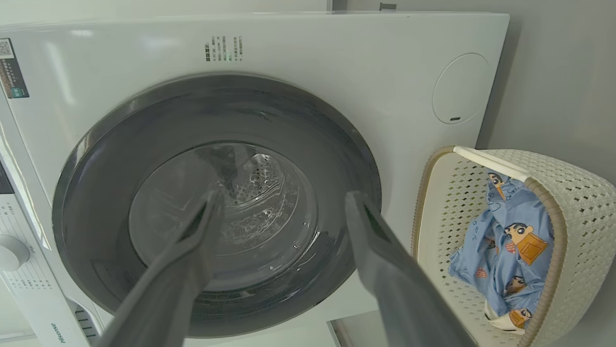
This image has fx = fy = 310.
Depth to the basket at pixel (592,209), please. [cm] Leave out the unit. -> 34.6
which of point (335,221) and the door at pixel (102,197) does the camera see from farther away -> point (335,221)
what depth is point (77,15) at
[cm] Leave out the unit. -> 74.1
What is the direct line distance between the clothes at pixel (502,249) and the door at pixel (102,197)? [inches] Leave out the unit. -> 20.9
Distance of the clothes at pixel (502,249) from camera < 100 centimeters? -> Yep.
